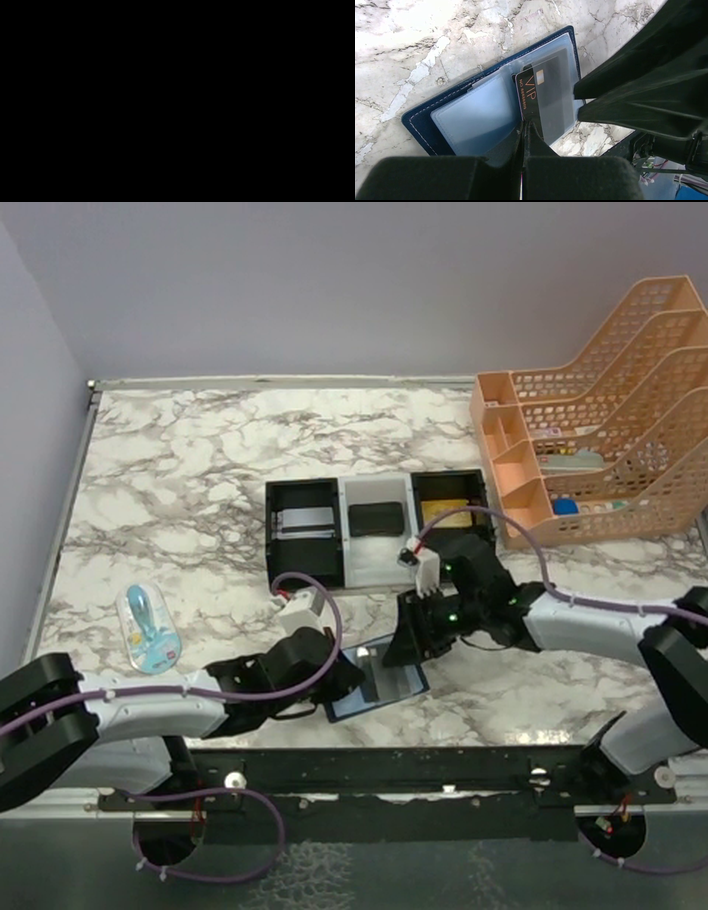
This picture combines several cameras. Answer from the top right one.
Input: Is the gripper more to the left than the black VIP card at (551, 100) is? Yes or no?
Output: yes
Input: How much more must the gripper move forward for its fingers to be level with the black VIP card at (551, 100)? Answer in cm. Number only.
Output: 2.7
